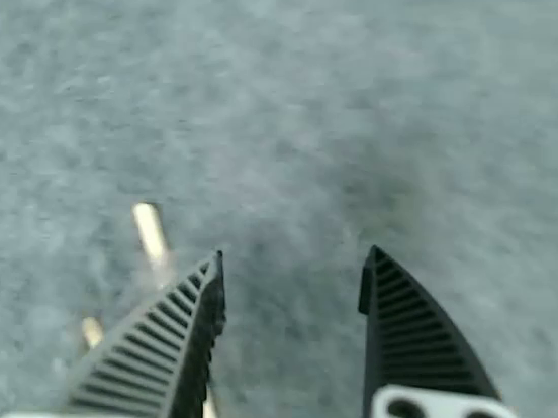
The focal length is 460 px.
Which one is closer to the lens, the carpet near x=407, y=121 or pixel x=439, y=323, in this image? pixel x=439, y=323
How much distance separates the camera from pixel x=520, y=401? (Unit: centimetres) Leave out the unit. 19.3
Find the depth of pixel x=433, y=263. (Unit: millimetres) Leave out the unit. 181
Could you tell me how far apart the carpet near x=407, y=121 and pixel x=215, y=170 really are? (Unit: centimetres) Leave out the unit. 7.8
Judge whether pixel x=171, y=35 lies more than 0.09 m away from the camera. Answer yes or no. Yes
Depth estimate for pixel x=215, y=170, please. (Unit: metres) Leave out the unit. 0.157
